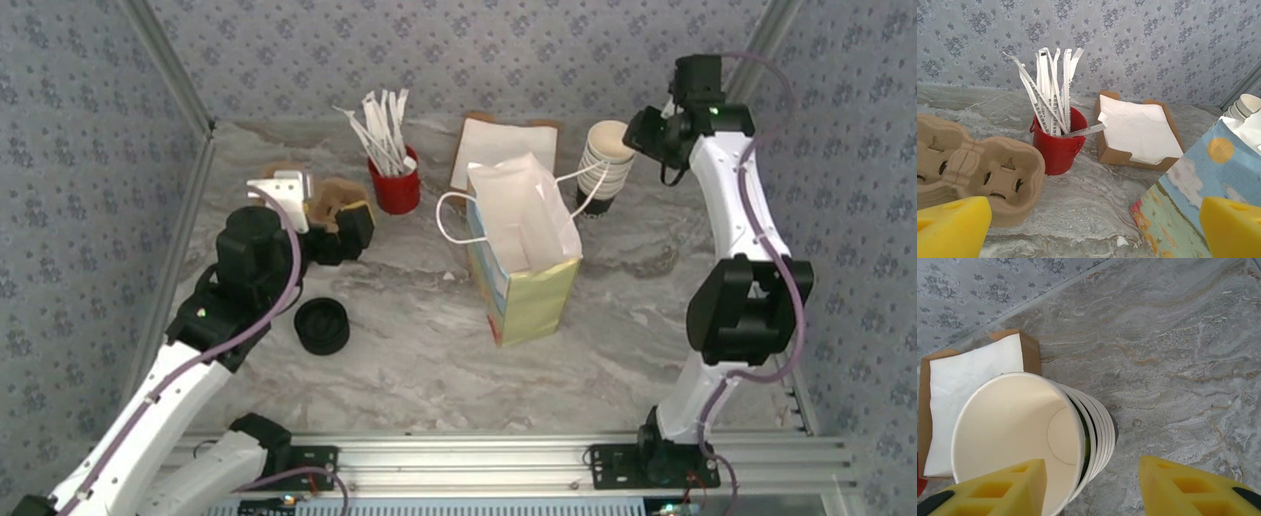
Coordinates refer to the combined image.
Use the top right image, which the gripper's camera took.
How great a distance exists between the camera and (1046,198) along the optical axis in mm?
399

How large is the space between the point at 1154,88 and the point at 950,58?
0.596 meters

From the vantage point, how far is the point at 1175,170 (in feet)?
1.004

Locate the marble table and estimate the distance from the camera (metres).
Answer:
(1094, 199), 0.425 metres

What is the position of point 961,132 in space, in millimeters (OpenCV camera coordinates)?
(-182, 5, 293)

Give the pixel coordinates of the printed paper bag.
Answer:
(1180, 199)

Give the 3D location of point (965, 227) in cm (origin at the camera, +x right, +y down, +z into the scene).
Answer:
(-4.7, 3.6, 7.7)

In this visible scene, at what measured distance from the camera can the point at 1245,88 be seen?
2.603 ft

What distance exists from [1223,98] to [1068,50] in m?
0.744

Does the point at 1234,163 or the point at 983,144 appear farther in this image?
the point at 983,144

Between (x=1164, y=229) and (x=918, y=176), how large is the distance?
0.376 metres

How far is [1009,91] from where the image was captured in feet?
1.888

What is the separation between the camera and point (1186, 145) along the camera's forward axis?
24.47 inches

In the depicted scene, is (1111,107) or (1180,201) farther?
(1111,107)

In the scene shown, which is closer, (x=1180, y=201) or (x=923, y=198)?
(x=923, y=198)

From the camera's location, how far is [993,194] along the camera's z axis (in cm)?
30.3

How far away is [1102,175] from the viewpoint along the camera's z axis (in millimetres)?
469

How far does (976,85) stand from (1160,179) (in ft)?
1.700

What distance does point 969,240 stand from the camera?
0.260 feet

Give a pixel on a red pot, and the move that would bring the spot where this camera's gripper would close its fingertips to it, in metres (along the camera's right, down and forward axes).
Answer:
(1059,146), offset (-0.057, -0.006, 0.275)

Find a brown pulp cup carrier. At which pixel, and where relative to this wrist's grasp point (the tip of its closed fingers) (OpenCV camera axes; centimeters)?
(976, 167), offset (-15.5, 1.6, 18.7)
